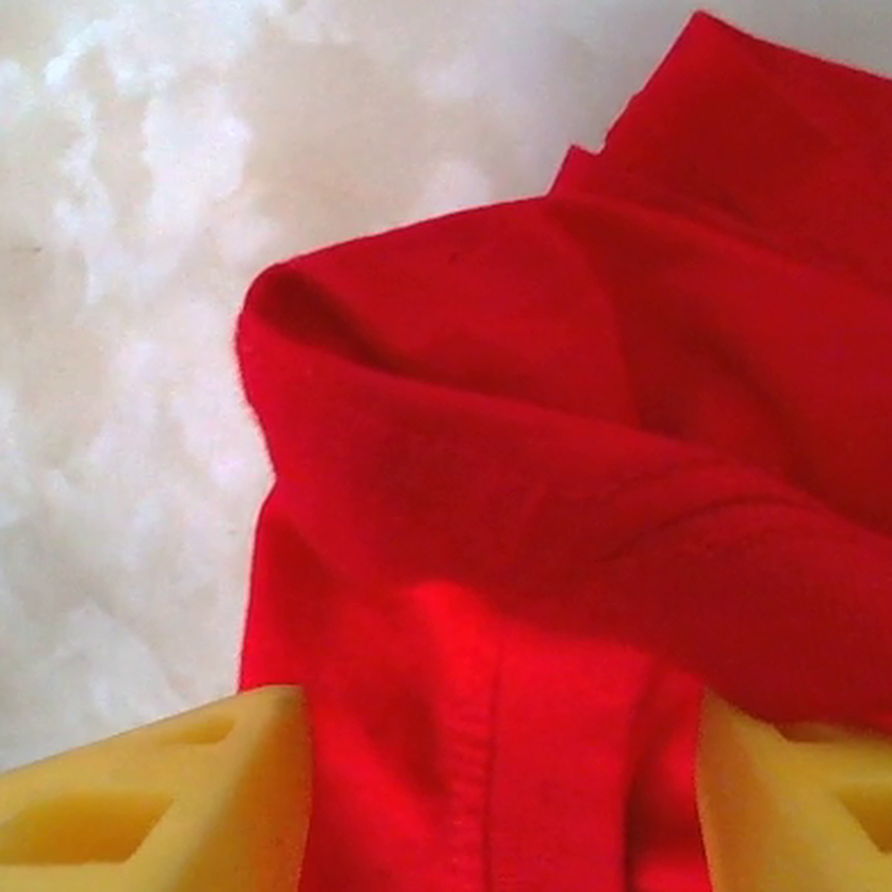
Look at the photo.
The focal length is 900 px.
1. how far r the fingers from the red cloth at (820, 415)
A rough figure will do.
roughly 6 centimetres
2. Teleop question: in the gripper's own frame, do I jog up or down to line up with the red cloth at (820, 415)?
up
